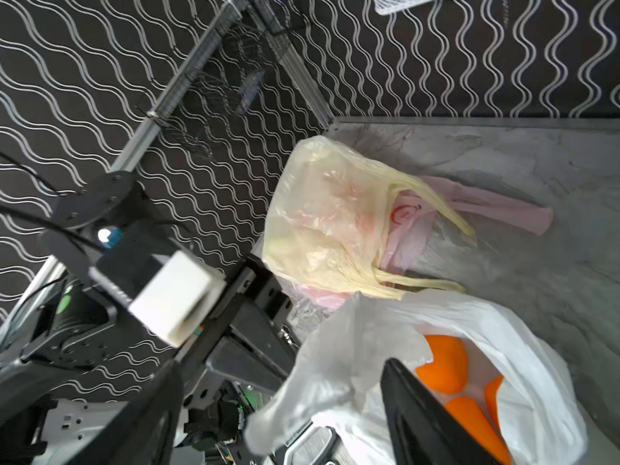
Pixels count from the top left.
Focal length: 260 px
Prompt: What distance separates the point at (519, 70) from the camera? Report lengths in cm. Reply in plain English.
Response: The z-distance from the camera to the point at (519, 70) is 48.6 centimeters.

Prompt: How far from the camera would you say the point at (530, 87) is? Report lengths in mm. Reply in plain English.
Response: The depth of the point at (530, 87) is 499 millimeters.

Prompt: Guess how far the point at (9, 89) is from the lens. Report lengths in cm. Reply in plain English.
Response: The point at (9, 89) appears at a camera distance of 37.3 centimeters.

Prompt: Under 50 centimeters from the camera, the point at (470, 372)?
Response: yes

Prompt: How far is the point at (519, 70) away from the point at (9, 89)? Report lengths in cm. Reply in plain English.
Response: Going straight from the point at (519, 70) to the point at (9, 89) covers 86.2 centimeters.

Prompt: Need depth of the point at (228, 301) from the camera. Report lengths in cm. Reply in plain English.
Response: The point at (228, 301) is at a depth of 17.6 centimeters.

